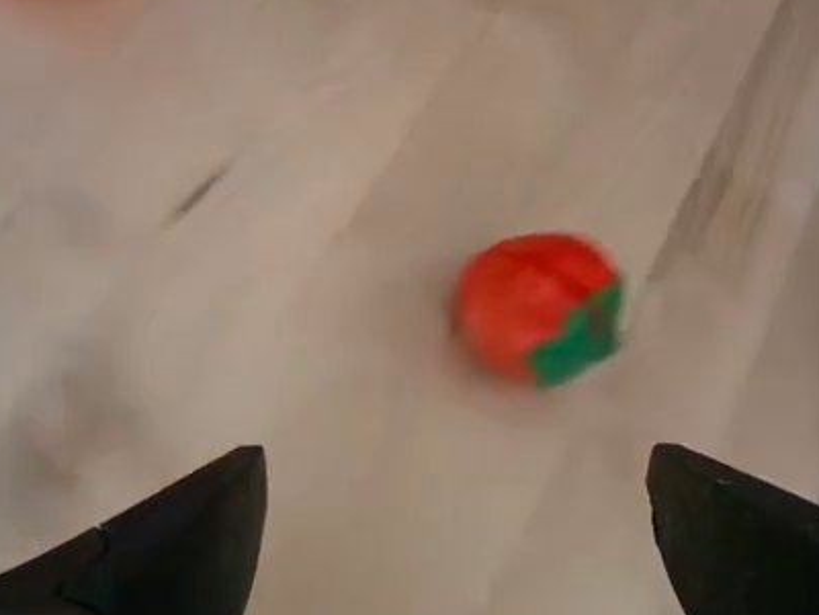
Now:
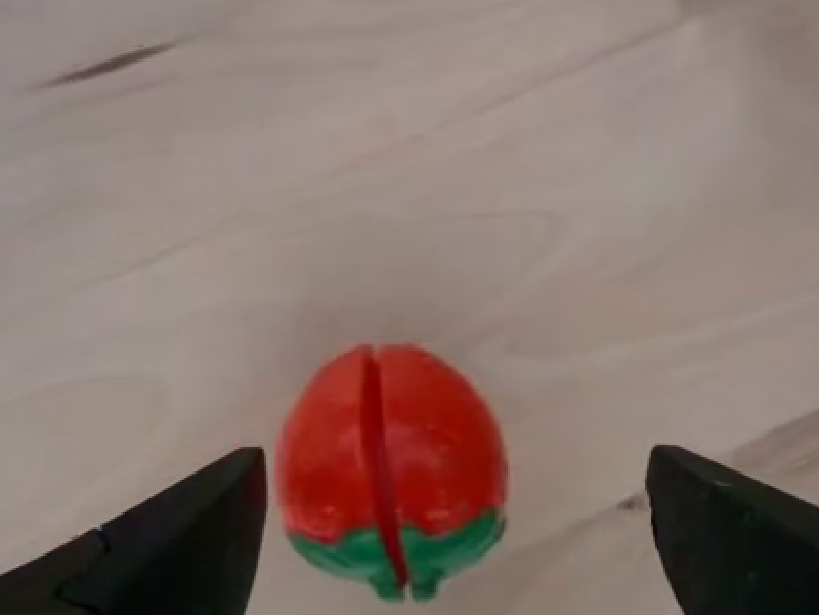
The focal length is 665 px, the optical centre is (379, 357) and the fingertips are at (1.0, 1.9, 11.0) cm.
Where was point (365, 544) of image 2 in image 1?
[575, 319]
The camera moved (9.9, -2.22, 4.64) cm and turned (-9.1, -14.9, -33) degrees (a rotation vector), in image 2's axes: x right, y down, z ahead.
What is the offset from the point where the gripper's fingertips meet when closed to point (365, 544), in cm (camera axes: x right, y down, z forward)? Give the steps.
Same point in image 1: (575, 319)
Lens distortion: small
With the camera's turn undone = (575, 319) rotated by (9.1, 14.9, 33) degrees = (795, 388)
Disparity in x = 795 - 365 = 430 px
Pixels from centre = 795 - 379 = 416 px
Depth = (focal length · move right - pixels from centre · move ahead) / disparity = (665 · 9.9 - 416 · 4.64) / 430 = (6583.5 - 1930.24) / 430 = 4653.26 / 430 = 10.8 cm
Right of the camera = (x - centre x) · depth / focal length = (365 - 379) · 10.8 / 665 = -0.2 cm
Down from the camera = (y - centre y) · depth / focal length = (544 - 357) · 10.8 / 665 = 3.0 cm
Offset = (right, down, depth) - fingertips = (-0.2, 3.0, 10.8) - (1.0, 1.9, 11.0) = (-1.2, 1.1, -0.2) cm
Would the fingertips close on that exact spot? maybe
